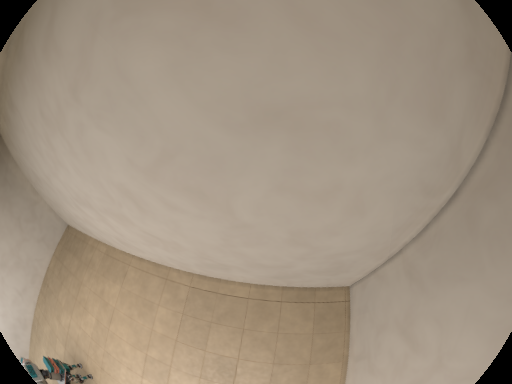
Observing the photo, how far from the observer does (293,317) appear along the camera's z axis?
1.646 meters

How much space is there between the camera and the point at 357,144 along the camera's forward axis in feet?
1.550

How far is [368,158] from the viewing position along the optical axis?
500 mm

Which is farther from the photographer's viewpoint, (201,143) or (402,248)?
(402,248)

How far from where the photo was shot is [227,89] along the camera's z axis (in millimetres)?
413

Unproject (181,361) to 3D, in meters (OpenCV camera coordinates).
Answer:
(-0.897, 2.041, 1.266)

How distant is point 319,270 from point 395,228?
2.578ft

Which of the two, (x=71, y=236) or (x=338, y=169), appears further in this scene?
(x=71, y=236)

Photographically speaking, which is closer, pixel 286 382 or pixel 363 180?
pixel 363 180

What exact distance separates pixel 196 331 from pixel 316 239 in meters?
1.883

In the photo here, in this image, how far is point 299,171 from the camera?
59.4 centimetres

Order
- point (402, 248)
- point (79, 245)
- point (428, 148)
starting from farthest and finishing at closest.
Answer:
point (79, 245) → point (402, 248) → point (428, 148)

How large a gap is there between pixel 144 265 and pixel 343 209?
9.181 ft

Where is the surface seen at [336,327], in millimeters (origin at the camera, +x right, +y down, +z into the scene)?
(941, 1585, 1470)

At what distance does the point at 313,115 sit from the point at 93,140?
987 mm

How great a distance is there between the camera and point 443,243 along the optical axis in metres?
0.537

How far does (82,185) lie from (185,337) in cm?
199.9

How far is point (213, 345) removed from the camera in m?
1.451

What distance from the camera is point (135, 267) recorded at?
215.5 cm

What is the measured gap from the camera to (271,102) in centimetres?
42.8

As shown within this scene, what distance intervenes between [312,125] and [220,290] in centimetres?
215.3

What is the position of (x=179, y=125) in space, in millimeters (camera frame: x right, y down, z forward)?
(-252, -219, 512)

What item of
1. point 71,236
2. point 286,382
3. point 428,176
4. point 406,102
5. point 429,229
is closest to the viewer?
point 406,102
